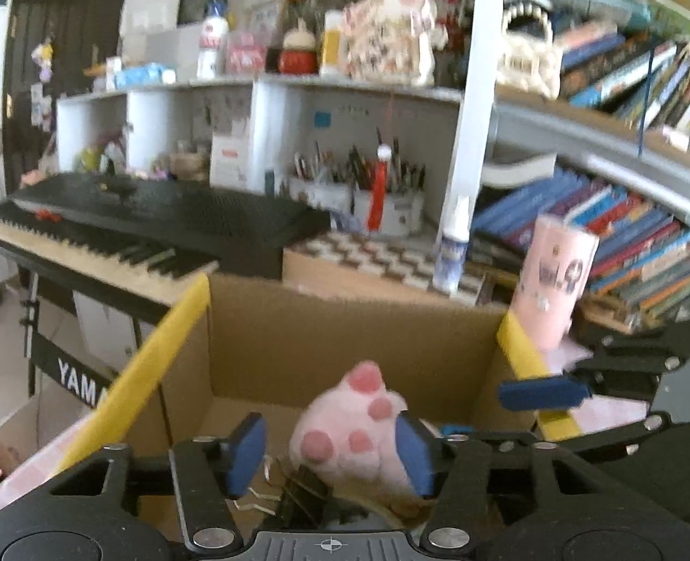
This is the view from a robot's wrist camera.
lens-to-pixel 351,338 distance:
299 mm
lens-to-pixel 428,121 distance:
815 mm
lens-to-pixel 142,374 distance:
185 mm
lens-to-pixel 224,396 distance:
327 mm
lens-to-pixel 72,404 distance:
993 mm
